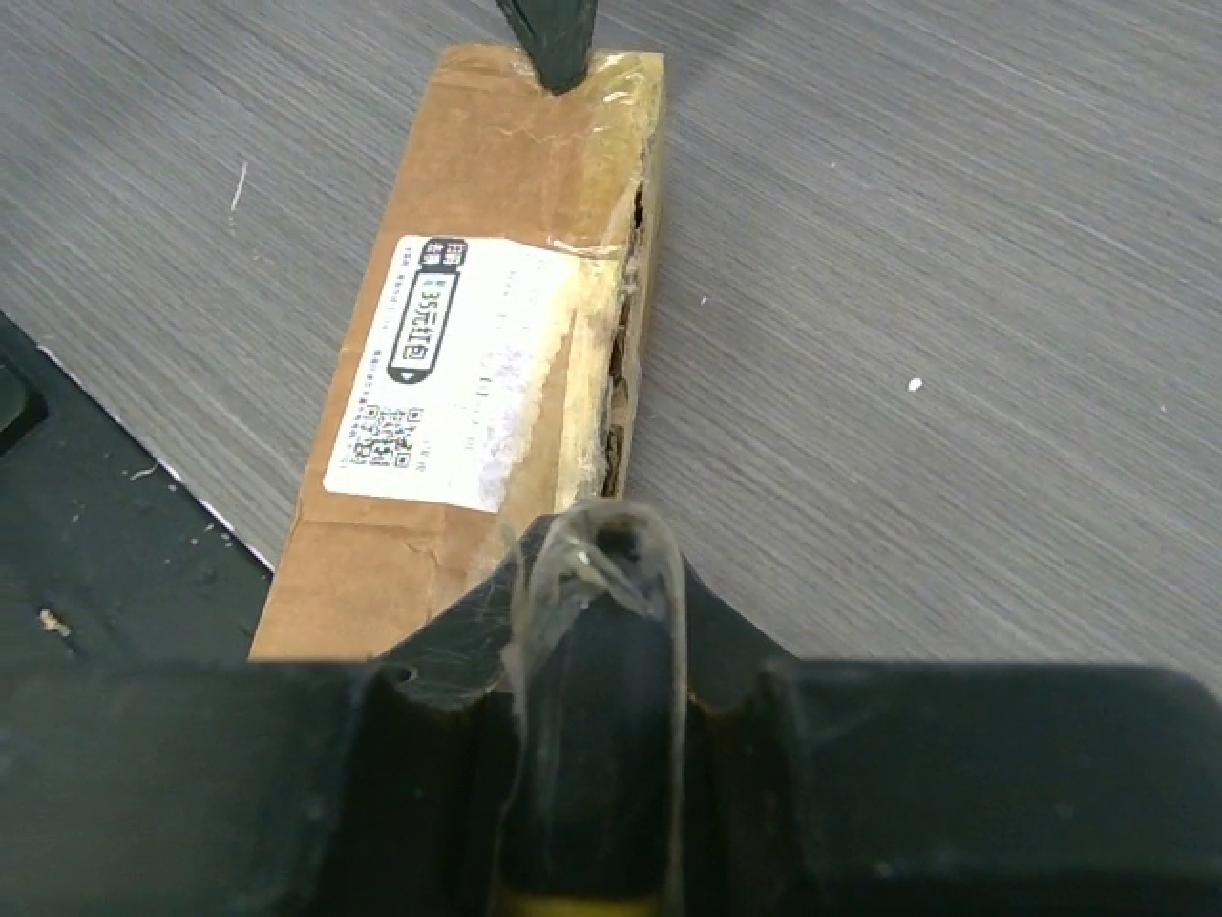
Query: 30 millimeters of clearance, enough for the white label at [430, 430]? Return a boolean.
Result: false
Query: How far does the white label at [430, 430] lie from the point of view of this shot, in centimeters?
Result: about 18.4 centimeters
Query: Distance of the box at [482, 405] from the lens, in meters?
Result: about 0.185 meters
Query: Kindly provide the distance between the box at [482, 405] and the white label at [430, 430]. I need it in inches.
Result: about 0.5 inches
